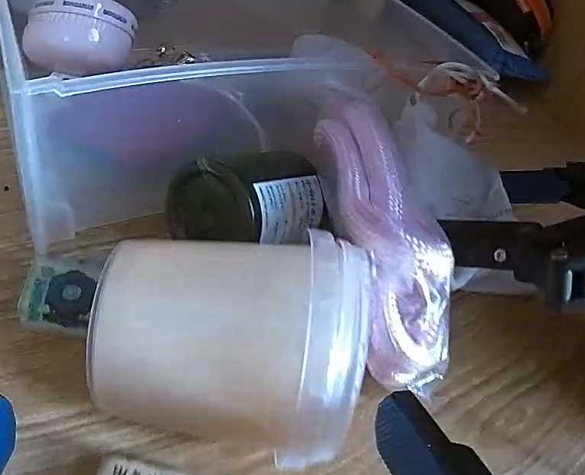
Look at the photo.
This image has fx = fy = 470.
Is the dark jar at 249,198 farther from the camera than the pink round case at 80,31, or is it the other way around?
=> The pink round case.
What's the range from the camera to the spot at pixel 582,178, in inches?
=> 8.9 in.
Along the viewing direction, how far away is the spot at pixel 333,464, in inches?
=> 5.8 in.
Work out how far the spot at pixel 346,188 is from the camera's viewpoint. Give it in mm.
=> 154 mm.
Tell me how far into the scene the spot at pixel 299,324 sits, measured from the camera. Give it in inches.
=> 4.2 in.
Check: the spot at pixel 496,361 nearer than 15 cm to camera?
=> Nope.
